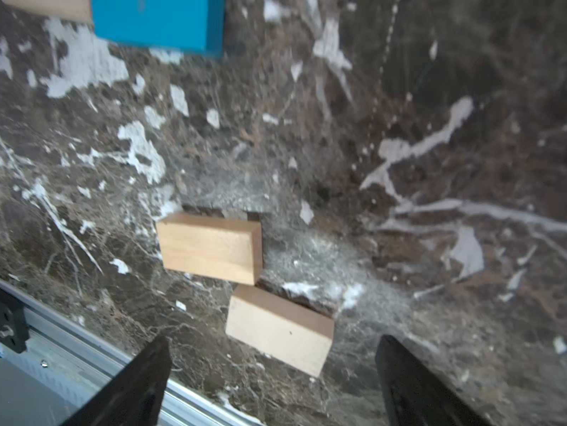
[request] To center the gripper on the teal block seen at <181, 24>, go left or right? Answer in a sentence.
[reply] Compared with the jaws, the teal block seen at <181, 24> is off to the left.
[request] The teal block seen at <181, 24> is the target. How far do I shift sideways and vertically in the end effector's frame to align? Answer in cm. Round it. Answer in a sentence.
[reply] In the end effector's frame, pointing the fingers straight at the teal block seen at <181, 24> calls for a shift of 4 cm left and 11 cm up.
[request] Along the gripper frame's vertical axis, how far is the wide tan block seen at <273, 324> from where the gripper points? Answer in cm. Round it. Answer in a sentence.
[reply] The TCP, moving up or down in the end effector's frame to center on the wide tan block seen at <273, 324>, needs to go 2 cm down.
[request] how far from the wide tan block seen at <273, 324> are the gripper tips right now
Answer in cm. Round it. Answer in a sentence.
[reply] Right now, the wide tan block seen at <273, 324> is 4 cm from the gripper tips.
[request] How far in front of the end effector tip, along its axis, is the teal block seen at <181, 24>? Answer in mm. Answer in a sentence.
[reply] The along-axis distance from the fingertips to the teal block seen at <181, 24> works out to 60 mm.
